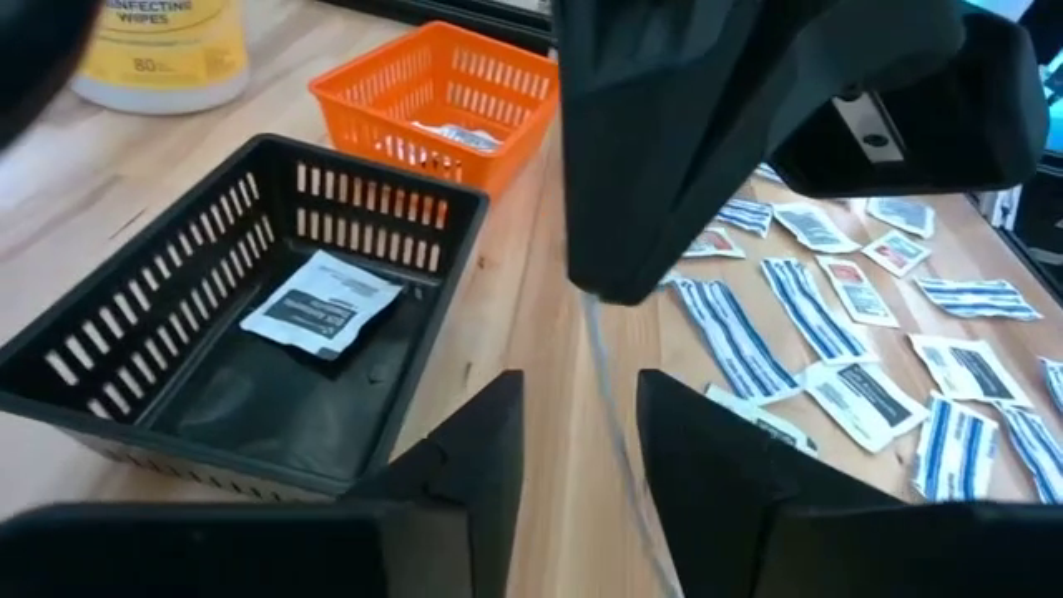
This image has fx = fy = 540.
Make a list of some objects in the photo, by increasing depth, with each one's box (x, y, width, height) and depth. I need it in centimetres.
- black plastic basket: [0, 135, 487, 365], 19.7 cm
- white packet: [239, 251, 163, 109], 24.4 cm
- blue striped packet: [912, 394, 86, 108], 27.4 cm
- white packet: [804, 362, 124, 91], 28.5 cm
- blue striped packet: [671, 279, 131, 126], 28.5 cm
- white packet: [909, 334, 124, 75], 32.0 cm
- blue striped packet: [761, 259, 118, 106], 35.0 cm
- white packet: [817, 256, 82, 71], 35.9 cm
- white packet: [683, 228, 63, 31], 36.5 cm
- blue striped packet: [915, 279, 128, 42], 38.7 cm
- white packet: [412, 121, 90, 32], 39.6 cm
- white packet: [862, 231, 70, 46], 40.4 cm
- orange plastic basket: [311, 22, 247, 176], 40.4 cm
- white packet: [774, 203, 86, 51], 40.7 cm
- white packet: [867, 198, 68, 41], 45.1 cm

